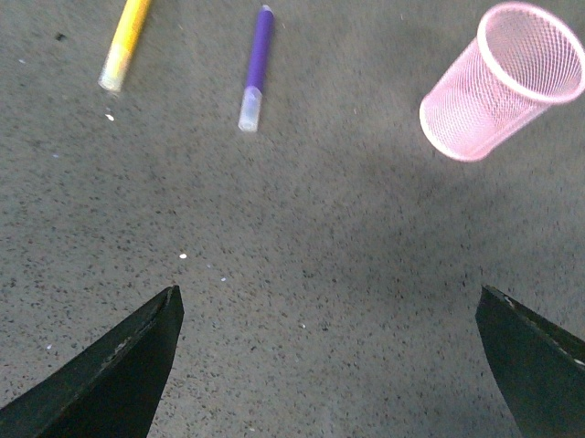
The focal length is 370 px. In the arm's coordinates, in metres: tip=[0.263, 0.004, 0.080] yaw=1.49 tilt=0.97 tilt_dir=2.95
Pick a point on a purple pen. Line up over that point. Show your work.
Purple pen: pixel (259, 57)
Where the gripper would land: (261, 354)
Offset right in the picture ≈ -0.017 m
Offset up in the picture ≈ 0.250 m
Picture right, in the arm's axes = (cos(yaw), sin(yaw)) = (cos(1.49), sin(1.49)) = (0.081, 0.997)
Picture up, in the arm's axes = (-sin(yaw), cos(yaw)) = (-0.997, 0.081)
Move = offset right * picture right + offset up * picture up = -0.017 * (0.081, 0.997) + 0.250 * (-0.997, 0.081) = (-0.251, 0.003) m
Target = tip + move = (0.263, 0.004) + (-0.251, 0.003) = (0.012, 0.007) m
Distance to move = sqrt((-0.251)^2 + 0.003^2) = 0.251 m
Already lined up (within 0.02 m)? 0.251 >= 0.02, so no
